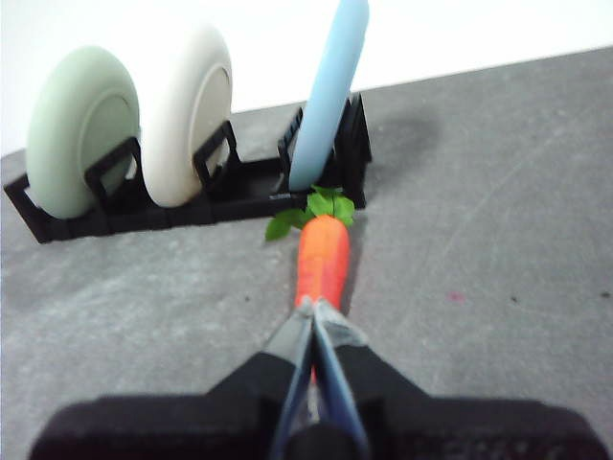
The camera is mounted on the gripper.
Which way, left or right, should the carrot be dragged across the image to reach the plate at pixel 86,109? left
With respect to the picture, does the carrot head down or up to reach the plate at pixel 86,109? up
